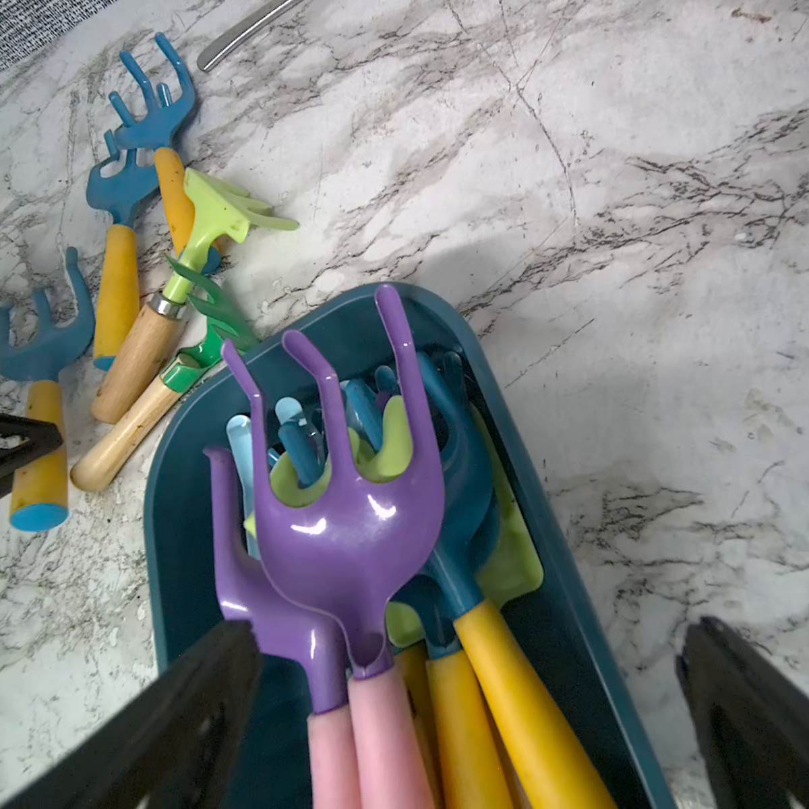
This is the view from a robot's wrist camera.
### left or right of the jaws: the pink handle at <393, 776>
left

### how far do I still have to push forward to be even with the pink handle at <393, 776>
1.2 cm

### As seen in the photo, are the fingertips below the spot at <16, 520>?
yes

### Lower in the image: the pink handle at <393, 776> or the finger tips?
the pink handle at <393, 776>

